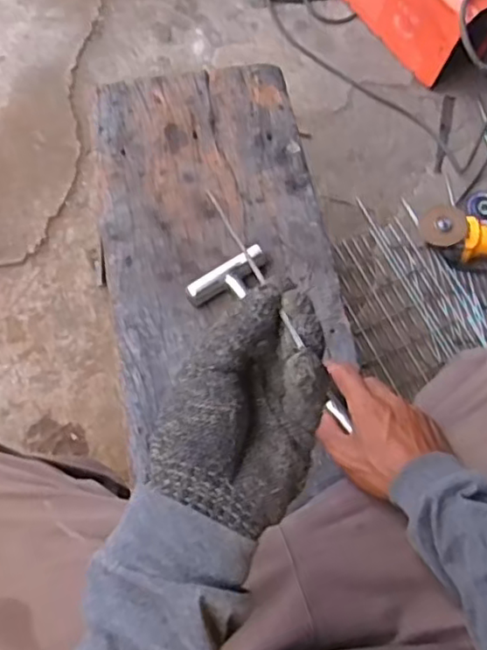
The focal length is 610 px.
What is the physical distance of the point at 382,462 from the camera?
1.670 ft

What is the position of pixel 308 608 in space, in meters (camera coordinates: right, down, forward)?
(0.048, 0.209, 0.463)

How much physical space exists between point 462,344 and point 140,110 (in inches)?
26.94

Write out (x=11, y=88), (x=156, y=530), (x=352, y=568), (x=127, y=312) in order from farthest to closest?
(x=11, y=88) → (x=127, y=312) → (x=352, y=568) → (x=156, y=530)

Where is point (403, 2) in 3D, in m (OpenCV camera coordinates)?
(0.318, -0.641, 1.180)

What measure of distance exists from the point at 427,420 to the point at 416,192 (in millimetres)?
742

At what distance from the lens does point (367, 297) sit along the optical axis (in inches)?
43.28

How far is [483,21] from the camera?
3.838 ft

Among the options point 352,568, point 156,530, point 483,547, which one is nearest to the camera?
point 156,530

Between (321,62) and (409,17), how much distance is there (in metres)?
0.193

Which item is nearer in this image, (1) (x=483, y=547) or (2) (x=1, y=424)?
(1) (x=483, y=547)

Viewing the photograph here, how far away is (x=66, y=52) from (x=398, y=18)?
692 mm

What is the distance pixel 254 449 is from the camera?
1.081 feet

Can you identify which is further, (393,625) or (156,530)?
(393,625)

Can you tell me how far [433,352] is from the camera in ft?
3.496

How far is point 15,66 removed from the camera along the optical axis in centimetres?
123.4

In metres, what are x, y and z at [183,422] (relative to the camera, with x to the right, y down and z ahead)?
(-0.031, 0.049, 0.310)

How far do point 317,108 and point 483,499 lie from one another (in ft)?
3.110

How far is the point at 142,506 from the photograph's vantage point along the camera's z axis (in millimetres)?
307

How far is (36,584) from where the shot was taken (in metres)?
0.467

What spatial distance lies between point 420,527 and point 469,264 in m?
0.752

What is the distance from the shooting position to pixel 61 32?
1263 mm

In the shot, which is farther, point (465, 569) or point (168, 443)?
point (465, 569)
